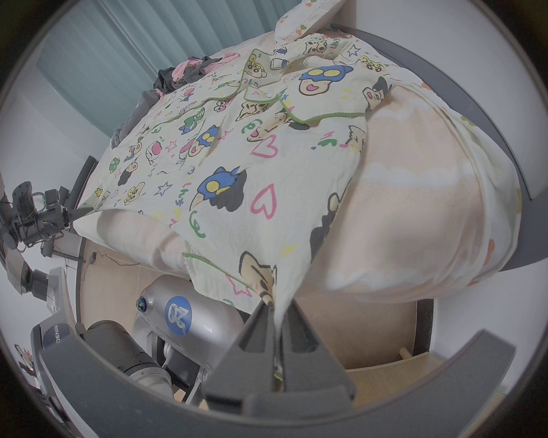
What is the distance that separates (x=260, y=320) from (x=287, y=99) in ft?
0.573

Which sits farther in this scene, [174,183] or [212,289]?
[174,183]

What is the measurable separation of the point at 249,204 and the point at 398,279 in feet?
0.381

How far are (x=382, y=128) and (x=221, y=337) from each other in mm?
423

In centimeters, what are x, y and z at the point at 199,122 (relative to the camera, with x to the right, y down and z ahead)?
(-11.3, -14.7, 18.5)

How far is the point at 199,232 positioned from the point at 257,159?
0.070 metres

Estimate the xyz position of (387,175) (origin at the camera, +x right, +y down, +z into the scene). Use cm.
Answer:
(8.6, -3.3, 9.2)

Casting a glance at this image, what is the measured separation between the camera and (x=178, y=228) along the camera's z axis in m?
0.112

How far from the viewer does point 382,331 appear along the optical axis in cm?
35.0

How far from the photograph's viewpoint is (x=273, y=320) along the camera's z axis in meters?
0.064

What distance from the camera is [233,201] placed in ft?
0.344

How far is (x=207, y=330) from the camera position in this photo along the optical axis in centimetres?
25.9

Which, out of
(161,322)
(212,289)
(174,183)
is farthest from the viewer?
(161,322)

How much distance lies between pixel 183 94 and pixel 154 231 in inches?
15.99

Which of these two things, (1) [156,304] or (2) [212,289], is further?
(1) [156,304]

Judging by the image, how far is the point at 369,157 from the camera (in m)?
0.099

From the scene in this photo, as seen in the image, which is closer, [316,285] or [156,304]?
[316,285]

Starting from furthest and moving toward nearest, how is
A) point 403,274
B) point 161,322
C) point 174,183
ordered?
point 161,322, point 174,183, point 403,274

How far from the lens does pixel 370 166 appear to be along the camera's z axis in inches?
3.84

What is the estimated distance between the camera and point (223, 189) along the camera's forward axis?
0.363 feet

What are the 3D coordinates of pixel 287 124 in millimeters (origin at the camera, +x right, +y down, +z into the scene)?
(12, -81, 112)

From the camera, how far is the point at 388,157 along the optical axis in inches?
3.70

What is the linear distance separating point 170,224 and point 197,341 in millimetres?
303
